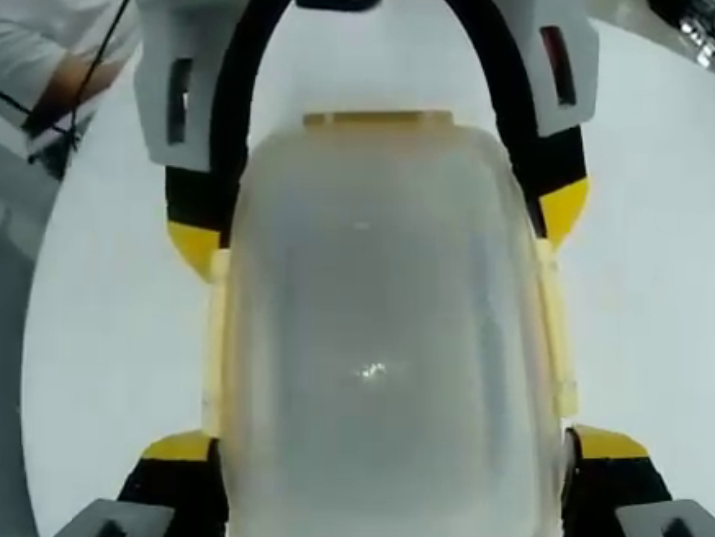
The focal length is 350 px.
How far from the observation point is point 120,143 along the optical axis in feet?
0.786

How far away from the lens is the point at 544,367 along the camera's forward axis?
0.141 metres

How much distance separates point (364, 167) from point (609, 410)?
200 mm

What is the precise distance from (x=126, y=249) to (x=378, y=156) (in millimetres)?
178

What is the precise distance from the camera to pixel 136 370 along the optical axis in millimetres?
171

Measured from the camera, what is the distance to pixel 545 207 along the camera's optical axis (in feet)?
0.344

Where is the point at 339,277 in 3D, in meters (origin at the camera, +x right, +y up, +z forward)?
(-0.009, -0.004, 0.166)

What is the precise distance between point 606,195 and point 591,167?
0.083 ft

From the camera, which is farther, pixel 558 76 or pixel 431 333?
pixel 431 333

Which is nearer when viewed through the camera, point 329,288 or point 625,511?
point 625,511

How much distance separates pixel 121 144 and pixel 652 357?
434 millimetres

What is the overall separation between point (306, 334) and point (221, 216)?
0.069m

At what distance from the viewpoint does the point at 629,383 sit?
153mm

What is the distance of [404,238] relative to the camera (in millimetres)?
171

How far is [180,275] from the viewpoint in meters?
0.191

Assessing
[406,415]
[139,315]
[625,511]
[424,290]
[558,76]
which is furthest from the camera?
[139,315]

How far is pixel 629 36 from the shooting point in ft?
1.008

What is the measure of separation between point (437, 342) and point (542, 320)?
0.178ft

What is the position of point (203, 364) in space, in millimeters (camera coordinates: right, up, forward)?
(-85, -52, 171)

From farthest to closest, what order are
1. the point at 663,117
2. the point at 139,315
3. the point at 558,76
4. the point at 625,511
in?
the point at 663,117 → the point at 139,315 → the point at 558,76 → the point at 625,511

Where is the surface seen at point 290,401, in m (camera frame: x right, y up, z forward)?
(-0.031, -0.059, 0.145)

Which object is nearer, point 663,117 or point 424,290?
point 424,290

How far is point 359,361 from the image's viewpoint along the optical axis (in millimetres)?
151
